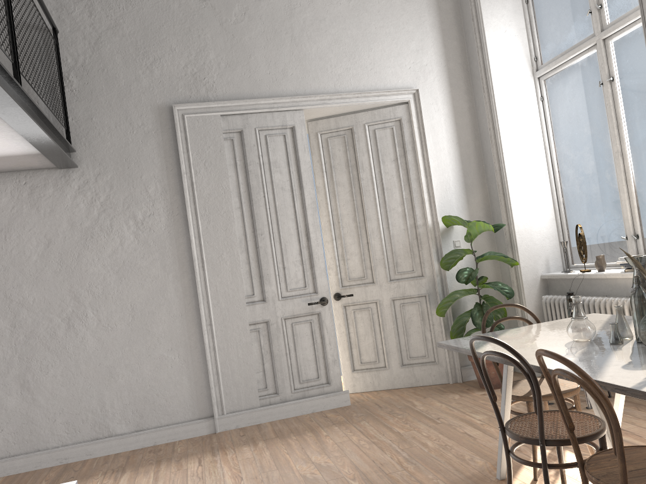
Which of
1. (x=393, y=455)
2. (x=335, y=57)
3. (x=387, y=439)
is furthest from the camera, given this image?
(x=335, y=57)

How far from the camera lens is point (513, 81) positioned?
5.43 m

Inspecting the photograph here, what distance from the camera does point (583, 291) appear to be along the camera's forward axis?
4912 mm

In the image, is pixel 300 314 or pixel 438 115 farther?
pixel 438 115

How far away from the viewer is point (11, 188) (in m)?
4.67

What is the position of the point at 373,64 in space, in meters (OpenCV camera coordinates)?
(0.49, -1.79, 5.50)

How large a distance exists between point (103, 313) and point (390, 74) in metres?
3.49

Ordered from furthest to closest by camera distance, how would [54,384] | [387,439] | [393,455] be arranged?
1. [54,384]
2. [387,439]
3. [393,455]

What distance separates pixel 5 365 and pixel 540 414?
13.6 feet

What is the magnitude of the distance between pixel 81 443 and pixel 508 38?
17.6 feet

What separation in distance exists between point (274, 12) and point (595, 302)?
385 cm

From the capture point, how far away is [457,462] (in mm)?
3468

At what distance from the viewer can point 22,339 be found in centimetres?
462

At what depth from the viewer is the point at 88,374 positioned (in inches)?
186

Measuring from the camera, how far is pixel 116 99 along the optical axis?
4909mm

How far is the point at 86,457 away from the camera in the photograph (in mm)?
4648

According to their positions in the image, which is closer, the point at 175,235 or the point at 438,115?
the point at 175,235

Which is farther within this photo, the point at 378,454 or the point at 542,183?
the point at 542,183

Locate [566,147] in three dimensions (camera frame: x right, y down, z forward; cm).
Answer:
(228, -93, 523)

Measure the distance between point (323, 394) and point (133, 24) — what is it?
3.77 metres

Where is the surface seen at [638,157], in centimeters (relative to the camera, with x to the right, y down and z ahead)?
(250, -71, 444)

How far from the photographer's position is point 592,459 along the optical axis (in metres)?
2.15

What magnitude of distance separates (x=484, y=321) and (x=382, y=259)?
2163 mm
